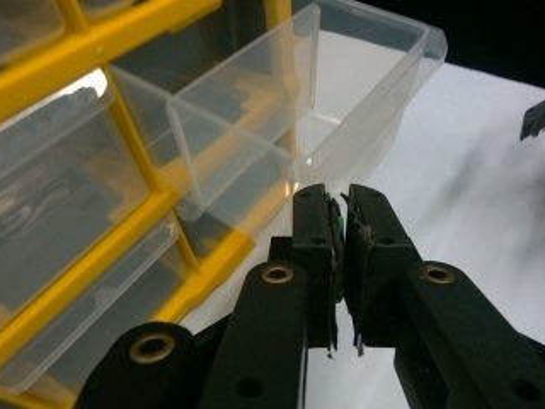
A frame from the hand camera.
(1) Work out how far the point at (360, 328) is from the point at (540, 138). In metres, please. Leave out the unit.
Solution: 0.435
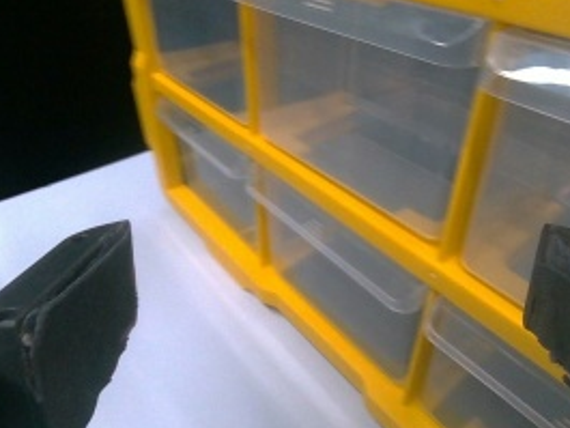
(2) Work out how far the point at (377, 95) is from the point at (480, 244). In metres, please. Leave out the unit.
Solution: 0.063
